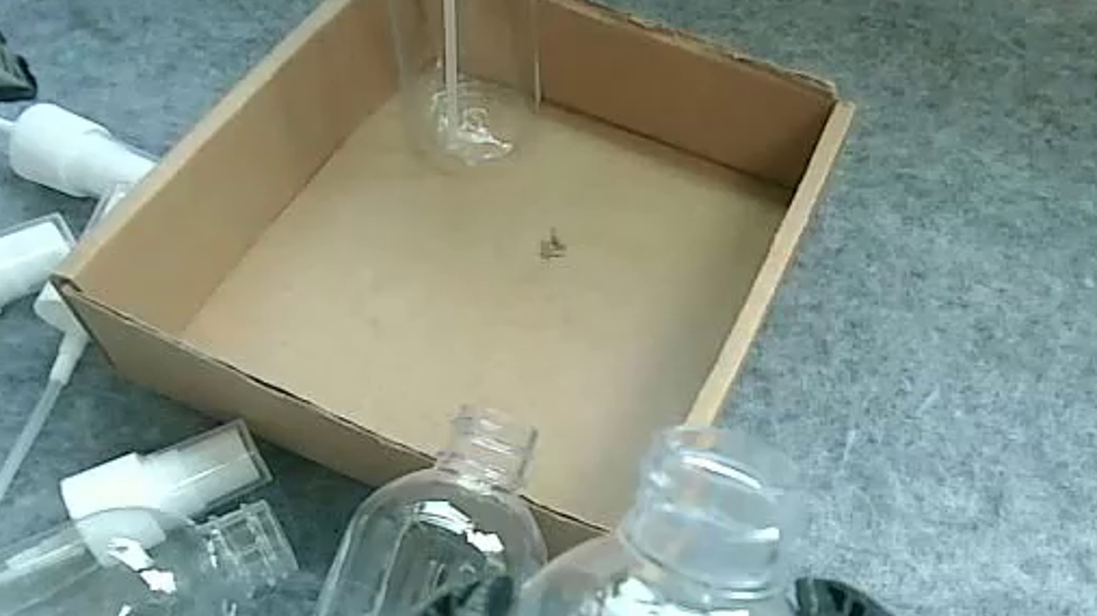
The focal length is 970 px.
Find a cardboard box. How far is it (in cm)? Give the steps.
Pixel: (319, 288)
Endpoints: (210, 113), (746, 350)
Size in pixels = sqrt((746 - 210)^2 + (350 - 113)^2) = 586 px
Physical size ≈ 15.4 cm
Depth = focal length * physical size / size in pixels = 970 * 15.4 / 586 = 25.5 cm
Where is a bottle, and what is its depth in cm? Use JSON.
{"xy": [96, 614], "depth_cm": 22.5}
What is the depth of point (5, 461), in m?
0.244
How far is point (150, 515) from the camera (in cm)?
22.6
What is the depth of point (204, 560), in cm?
21.5
